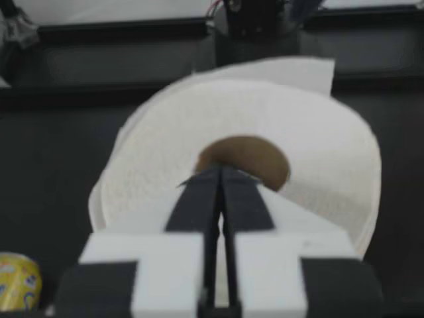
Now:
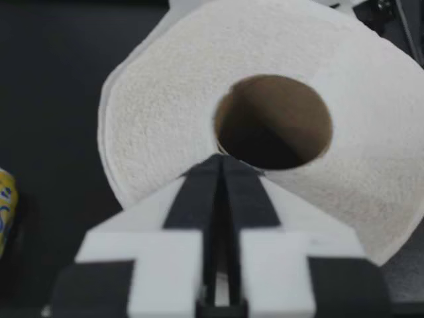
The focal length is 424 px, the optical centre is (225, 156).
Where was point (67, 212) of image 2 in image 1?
out of view
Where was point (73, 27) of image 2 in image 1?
[97, 171]
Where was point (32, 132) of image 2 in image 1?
[61, 264]
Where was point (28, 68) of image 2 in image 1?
[59, 209]
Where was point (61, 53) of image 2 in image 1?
[87, 193]
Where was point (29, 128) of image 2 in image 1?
[59, 260]
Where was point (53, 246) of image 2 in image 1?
out of view
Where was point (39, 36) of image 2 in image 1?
[68, 181]
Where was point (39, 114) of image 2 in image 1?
[67, 247]
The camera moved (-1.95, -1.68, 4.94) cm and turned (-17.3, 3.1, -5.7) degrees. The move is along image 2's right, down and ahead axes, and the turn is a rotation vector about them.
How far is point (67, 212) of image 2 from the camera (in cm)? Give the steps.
Same point in image 1: out of view, so can't triangulate
Depth ≈ 33.6 cm
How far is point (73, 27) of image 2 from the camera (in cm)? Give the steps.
Same point in image 1: (97, 171)
Lens distortion: small
Without the rotation = (97, 171) rotated by (17.3, -3.1, 5.7) degrees = (71, 24)
Parallax in y = 24 − 27 = -3 px, too small to triangulate
Depth ≈ 41.0 cm
